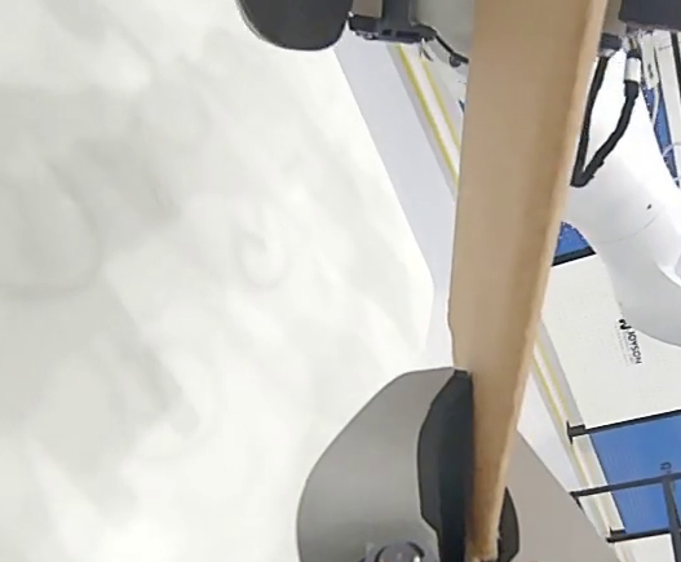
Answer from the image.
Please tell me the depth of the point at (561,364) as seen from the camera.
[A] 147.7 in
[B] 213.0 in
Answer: A
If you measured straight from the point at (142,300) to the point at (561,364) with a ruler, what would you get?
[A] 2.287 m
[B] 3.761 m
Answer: B
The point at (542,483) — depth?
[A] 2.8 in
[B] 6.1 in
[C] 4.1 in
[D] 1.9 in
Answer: C
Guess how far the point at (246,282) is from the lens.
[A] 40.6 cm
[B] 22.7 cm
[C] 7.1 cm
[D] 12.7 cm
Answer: A
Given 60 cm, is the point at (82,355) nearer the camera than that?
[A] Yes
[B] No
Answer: A
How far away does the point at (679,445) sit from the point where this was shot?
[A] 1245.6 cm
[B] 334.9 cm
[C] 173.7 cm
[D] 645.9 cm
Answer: B
